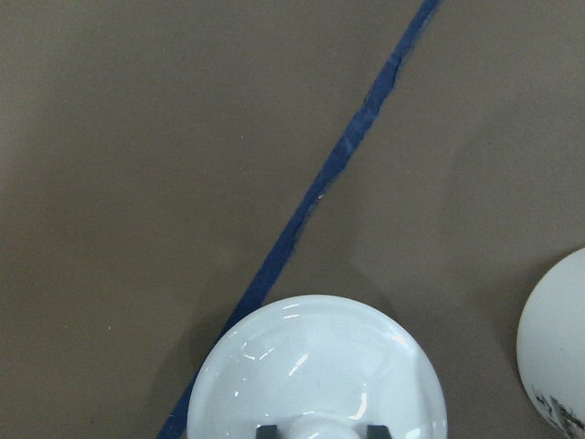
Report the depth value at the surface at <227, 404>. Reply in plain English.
The surface at <227, 404> has a depth from the camera of 0.174 m.
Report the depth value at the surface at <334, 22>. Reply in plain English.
The surface at <334, 22> has a depth from the camera of 0.197 m.
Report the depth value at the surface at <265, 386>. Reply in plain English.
The surface at <265, 386> has a depth from the camera of 0.174 m.
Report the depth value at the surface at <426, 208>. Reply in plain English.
The surface at <426, 208> has a depth from the camera of 0.200 m.
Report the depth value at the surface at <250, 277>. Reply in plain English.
The surface at <250, 277> has a depth from the camera of 0.202 m.
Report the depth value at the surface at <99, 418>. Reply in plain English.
The surface at <99, 418> has a depth from the camera of 0.205 m.
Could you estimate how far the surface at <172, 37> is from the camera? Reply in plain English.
The depth of the surface at <172, 37> is 0.199 m.
